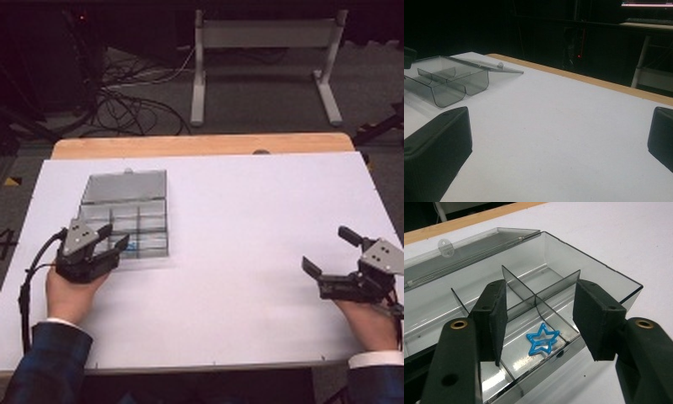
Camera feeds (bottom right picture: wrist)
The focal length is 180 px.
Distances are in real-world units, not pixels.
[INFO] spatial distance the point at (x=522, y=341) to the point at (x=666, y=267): 211 millimetres
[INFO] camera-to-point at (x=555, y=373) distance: 149 millimetres
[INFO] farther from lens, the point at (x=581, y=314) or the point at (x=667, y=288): the point at (x=667, y=288)
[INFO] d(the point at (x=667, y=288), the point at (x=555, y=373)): 166 millimetres
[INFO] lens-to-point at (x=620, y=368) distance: 78 millimetres
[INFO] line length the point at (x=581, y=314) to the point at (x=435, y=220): 1867 millimetres
